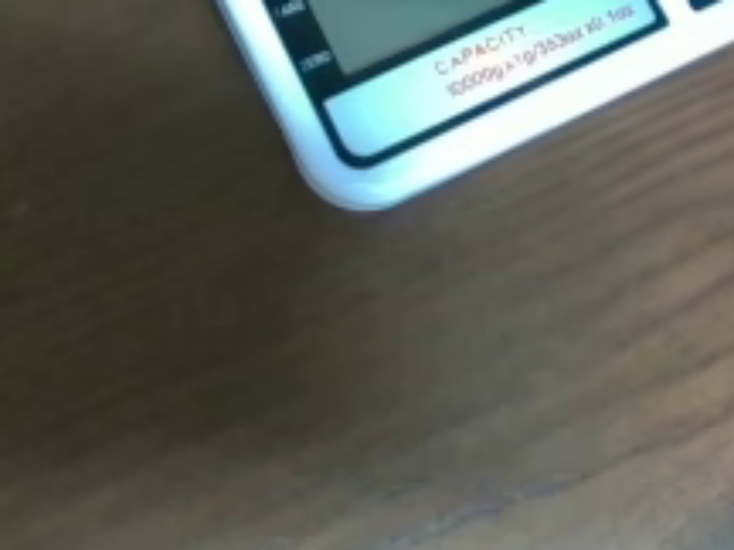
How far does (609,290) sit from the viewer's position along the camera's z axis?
20.7 centimetres

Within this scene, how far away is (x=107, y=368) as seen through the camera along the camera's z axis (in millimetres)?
198

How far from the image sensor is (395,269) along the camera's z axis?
20.5 cm

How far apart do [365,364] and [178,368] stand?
0.109ft

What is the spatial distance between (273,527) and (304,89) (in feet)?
0.25

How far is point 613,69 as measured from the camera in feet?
0.66

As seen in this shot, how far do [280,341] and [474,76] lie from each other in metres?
0.06

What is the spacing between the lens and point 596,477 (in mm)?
201

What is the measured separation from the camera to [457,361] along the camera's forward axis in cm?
20.3

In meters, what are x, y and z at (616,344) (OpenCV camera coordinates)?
(0.046, 0.013, 0.205)

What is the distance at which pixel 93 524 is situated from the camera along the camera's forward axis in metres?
0.19

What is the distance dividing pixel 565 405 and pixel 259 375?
0.06 metres

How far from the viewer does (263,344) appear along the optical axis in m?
0.20

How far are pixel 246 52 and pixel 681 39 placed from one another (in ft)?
0.27

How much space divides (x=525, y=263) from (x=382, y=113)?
4.0 centimetres

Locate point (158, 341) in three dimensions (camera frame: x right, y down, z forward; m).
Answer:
(-0.037, 0.011, 0.199)

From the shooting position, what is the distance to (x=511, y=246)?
0.21 metres

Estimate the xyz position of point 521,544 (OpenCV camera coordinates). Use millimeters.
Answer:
(27, 47, 198)
